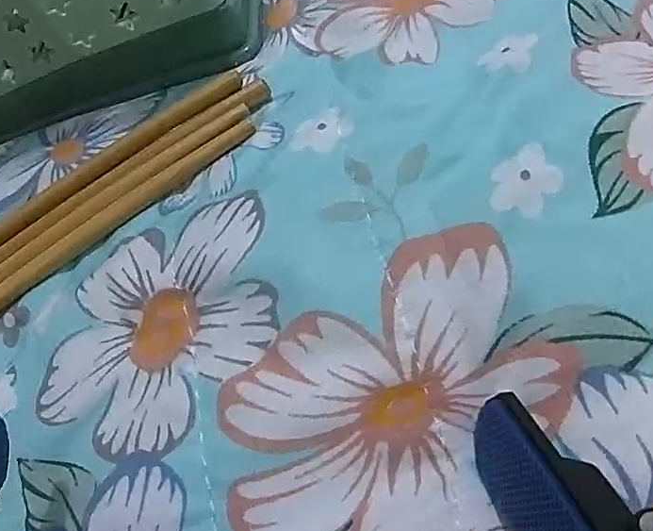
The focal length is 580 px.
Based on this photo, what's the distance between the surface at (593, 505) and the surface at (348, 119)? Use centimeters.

about 11.7 cm

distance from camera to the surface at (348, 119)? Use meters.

about 0.158 m

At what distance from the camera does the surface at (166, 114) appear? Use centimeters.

about 17.2 cm

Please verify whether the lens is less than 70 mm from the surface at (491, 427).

no

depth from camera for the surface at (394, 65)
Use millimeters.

about 163 mm

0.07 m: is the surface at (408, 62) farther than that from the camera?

yes

